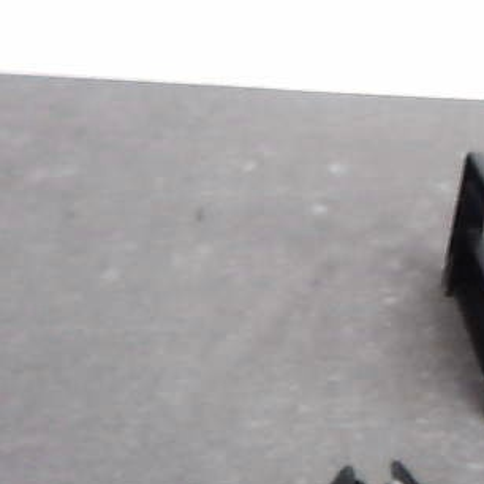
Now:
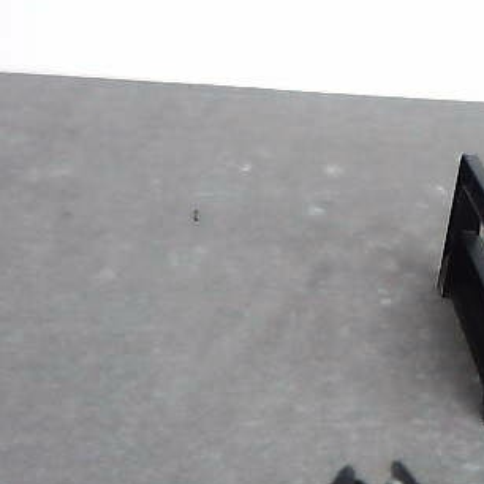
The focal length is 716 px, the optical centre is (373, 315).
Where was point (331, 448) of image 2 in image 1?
[335, 448]
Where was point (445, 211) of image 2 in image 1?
[449, 208]
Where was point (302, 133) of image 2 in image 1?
[305, 132]
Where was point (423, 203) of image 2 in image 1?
[426, 201]
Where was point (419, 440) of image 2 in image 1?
[423, 440]
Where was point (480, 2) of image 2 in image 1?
out of view
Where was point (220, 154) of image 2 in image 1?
[223, 153]
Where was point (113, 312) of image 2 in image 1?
[116, 313]
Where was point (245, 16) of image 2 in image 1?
[248, 15]
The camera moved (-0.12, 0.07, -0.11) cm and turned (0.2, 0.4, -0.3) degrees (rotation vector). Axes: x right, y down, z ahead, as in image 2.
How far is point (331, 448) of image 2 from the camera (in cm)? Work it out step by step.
Match in image 1: (335, 448)
Lens distortion: small
Corrected for the turn = (335, 448) rotated by (-0.2, -0.4, 0.3) degrees = (329, 450)
Shift in x = 329 - 331 = -2 px, too small to triangulate
Depth ≈ 29.5 cm
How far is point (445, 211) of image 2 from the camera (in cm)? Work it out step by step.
Match in image 1: (449, 208)
Lens distortion: small
Corrected for the turn = (449, 208) rotated by (-0.2, -0.4, 0.3) degrees = (444, 211)
Shift in x = 444 - 445 = -1 px, too small to triangulate
Depth ≈ 50.3 cm
